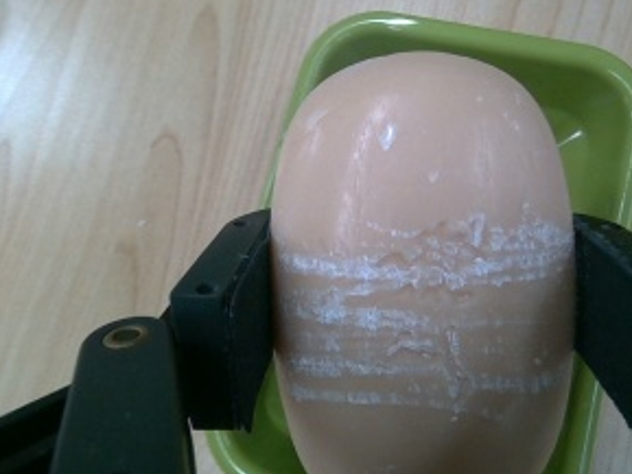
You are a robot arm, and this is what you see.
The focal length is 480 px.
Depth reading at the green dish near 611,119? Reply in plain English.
Its depth is about 4.6 inches.
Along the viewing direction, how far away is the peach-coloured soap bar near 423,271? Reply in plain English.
About 2.7 inches.
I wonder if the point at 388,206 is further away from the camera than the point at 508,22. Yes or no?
no
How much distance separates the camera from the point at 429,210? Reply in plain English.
It's about 2.7 inches away.
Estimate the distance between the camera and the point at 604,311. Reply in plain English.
Roughly 2.8 inches.
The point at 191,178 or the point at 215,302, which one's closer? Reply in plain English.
Going with the point at 215,302.
